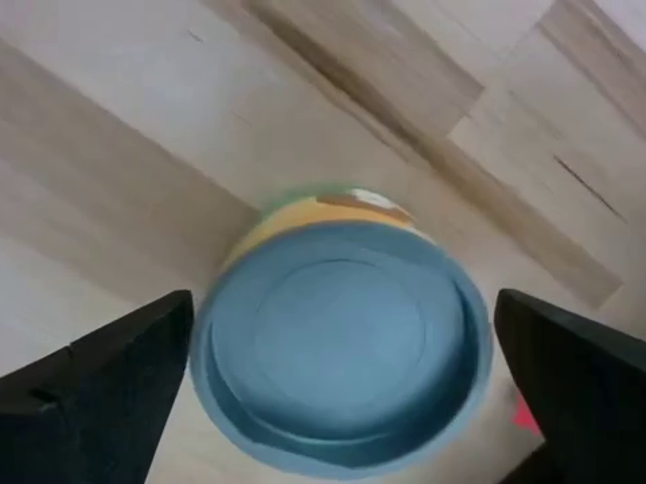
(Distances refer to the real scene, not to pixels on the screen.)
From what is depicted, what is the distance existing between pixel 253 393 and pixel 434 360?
41 millimetres

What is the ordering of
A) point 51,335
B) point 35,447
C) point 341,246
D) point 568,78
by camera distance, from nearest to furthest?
point 35,447 < point 341,246 < point 568,78 < point 51,335

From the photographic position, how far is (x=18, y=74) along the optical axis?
103 mm

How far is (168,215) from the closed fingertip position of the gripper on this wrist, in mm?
56

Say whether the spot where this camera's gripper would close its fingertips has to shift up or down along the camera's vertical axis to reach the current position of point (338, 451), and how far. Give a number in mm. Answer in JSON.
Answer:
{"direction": "down", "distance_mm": 30}

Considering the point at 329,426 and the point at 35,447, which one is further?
the point at 329,426

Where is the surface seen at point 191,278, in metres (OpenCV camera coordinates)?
(-0.037, 0.010, 0.124)

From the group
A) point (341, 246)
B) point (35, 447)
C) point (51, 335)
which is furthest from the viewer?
point (51, 335)

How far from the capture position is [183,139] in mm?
109

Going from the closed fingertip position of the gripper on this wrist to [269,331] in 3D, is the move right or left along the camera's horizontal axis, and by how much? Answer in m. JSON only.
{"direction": "left", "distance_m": 0.020}

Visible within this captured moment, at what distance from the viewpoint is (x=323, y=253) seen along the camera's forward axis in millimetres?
87

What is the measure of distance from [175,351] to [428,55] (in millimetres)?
90

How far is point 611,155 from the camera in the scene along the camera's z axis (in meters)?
0.114

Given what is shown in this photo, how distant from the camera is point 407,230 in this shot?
0.084 m

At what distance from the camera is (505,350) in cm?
10.3

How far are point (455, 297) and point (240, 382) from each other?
0.049 m

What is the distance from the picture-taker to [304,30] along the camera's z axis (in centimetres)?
10.1

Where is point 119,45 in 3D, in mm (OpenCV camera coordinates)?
(-48, -46, 101)

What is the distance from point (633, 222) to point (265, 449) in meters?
0.113

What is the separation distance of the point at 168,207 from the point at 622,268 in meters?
0.128

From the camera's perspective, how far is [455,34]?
0.102m

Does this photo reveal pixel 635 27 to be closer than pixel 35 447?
No

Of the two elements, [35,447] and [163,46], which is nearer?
[35,447]

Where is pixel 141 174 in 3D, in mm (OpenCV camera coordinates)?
(-47, -18, 112)

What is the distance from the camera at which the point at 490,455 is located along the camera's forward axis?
0.496 feet

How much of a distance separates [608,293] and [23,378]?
0.144 m

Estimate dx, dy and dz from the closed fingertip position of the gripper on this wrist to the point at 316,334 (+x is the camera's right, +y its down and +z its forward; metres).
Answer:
(-0.010, 0.002, -0.014)
